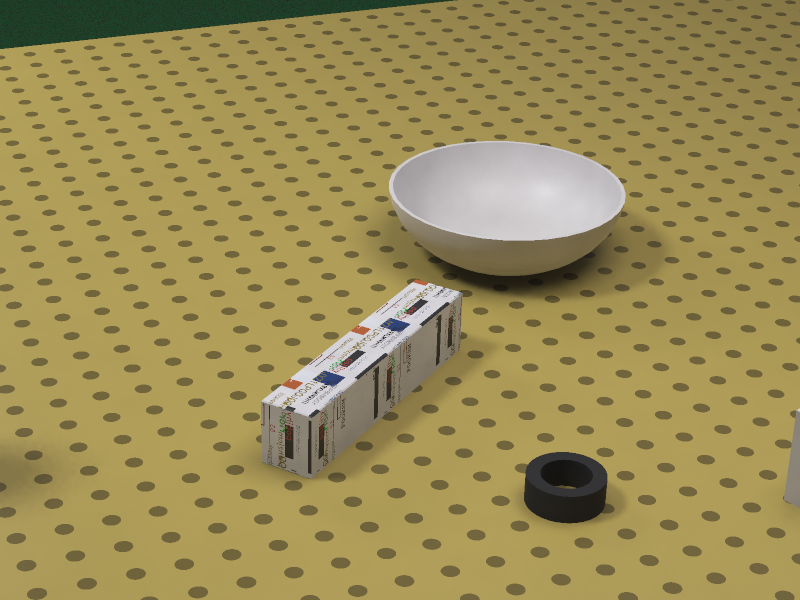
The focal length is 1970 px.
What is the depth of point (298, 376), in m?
1.236
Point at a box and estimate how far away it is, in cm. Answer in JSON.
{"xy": [360, 378], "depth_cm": 123.9}
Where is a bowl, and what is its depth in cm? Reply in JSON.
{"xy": [506, 205], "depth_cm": 154.7}
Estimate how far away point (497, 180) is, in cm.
155.4
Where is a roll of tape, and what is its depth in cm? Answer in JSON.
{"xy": [564, 499], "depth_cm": 117.3}
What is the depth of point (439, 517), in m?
1.183
